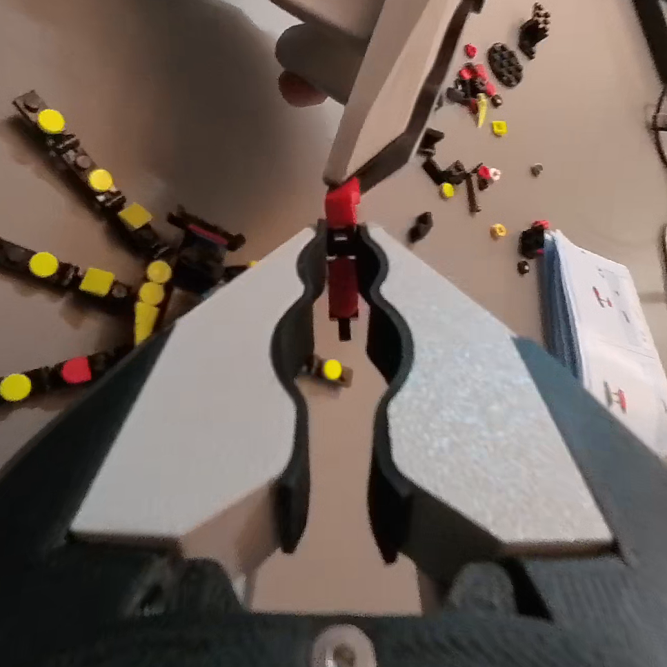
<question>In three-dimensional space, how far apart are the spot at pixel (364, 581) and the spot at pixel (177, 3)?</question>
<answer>0.255 m</answer>
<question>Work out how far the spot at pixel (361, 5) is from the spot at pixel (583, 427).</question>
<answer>0.134 m</answer>
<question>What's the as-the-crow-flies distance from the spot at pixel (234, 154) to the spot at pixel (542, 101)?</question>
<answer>0.262 m</answer>
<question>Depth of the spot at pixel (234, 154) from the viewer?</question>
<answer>0.233 m</answer>
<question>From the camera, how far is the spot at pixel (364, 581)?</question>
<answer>0.233 m</answer>
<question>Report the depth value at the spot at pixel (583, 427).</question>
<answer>0.079 m</answer>
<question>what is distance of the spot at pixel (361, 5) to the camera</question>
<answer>0.153 m</answer>
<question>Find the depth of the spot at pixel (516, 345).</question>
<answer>0.093 m</answer>
